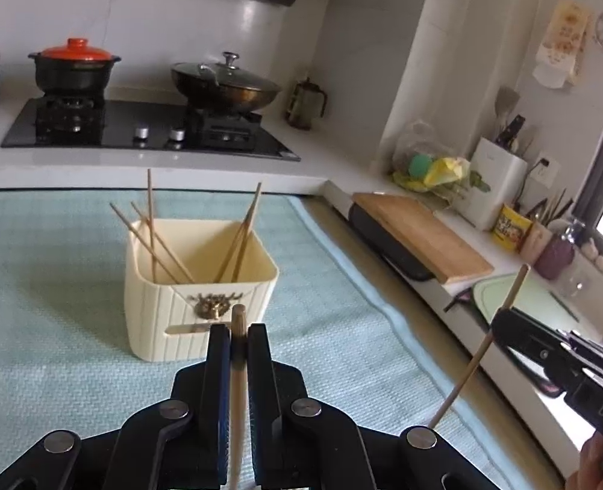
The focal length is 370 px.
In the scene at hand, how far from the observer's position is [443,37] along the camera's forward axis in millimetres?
975

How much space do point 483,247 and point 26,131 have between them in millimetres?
1195

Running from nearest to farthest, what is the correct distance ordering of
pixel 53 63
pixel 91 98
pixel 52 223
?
pixel 52 223, pixel 53 63, pixel 91 98

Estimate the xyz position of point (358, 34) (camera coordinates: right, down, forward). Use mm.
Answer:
(223, -711, 1123)

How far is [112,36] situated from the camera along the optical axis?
0.95 meters

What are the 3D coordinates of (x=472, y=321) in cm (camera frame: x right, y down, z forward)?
(30.8, 13.4, 60.4)

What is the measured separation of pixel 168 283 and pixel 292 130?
95.9cm

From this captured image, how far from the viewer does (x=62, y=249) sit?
50.2 cm

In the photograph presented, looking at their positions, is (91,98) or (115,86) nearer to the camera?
(91,98)

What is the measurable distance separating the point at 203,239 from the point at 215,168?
356mm

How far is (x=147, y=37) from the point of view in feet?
3.32

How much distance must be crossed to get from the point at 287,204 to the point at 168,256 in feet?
1.50

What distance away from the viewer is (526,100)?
0.98m

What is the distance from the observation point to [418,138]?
108.2 centimetres

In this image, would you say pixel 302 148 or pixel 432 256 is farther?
pixel 302 148

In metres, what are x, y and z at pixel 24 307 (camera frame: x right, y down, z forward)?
(-0.360, 0.086, 0.387)

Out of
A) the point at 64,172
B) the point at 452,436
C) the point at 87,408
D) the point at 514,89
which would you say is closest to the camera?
the point at 87,408

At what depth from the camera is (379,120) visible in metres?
1.09

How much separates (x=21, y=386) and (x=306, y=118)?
1.26 m

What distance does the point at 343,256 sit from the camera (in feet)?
2.53

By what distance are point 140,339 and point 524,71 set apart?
4.197 ft

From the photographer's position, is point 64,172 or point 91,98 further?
point 91,98

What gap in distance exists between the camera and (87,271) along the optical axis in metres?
0.49
